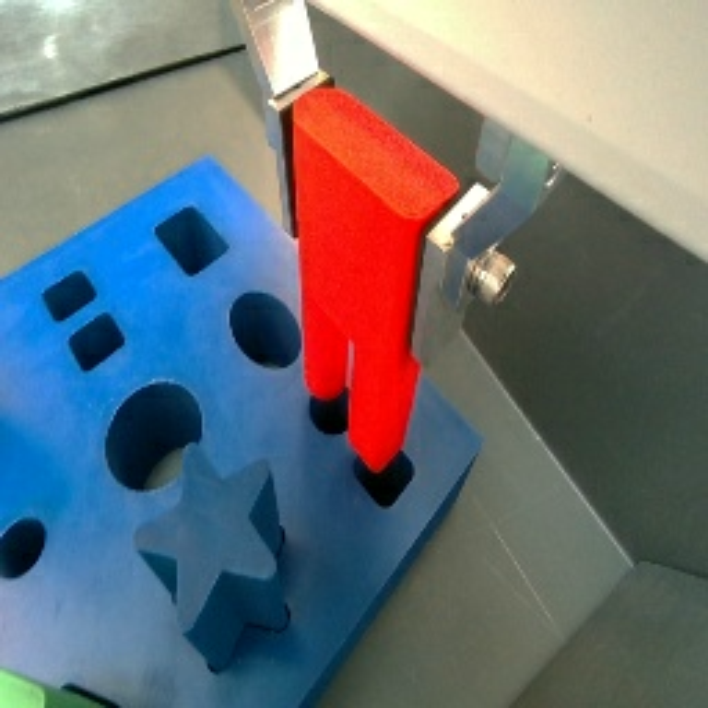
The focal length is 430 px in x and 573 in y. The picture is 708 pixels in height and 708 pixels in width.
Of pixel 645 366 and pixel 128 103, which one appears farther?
pixel 128 103

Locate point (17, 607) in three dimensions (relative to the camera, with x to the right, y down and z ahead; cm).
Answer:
(-12.3, 7.2, 16.1)

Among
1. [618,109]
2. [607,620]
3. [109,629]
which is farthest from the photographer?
[607,620]

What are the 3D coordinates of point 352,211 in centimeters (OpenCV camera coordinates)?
(0.2, -2.9, 11.6)

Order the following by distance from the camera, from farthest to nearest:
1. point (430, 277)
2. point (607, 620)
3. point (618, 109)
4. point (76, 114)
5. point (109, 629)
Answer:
point (76, 114) → point (607, 620) → point (109, 629) → point (430, 277) → point (618, 109)

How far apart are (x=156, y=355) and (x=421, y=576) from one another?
15.9cm

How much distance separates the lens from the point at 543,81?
0.069 meters

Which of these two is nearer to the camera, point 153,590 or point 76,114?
point 153,590

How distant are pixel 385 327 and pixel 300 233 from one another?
0.129 feet

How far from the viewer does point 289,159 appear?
13.4cm

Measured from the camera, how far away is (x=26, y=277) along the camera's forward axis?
0.236 m

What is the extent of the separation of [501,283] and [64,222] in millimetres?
346

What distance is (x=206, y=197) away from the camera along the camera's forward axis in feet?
0.901

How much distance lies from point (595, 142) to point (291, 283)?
0.624ft

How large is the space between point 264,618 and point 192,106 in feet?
1.243

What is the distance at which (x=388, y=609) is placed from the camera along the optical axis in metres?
0.213

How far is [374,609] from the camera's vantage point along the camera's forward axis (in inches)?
7.41

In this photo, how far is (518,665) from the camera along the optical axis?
20.4cm

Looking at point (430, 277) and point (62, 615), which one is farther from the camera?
point (62, 615)

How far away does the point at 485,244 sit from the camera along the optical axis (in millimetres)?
103

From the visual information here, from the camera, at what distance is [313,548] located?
17.7 centimetres

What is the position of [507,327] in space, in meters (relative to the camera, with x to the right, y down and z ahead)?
(0.101, -0.012, 0.270)

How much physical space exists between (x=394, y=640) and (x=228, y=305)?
0.153 metres
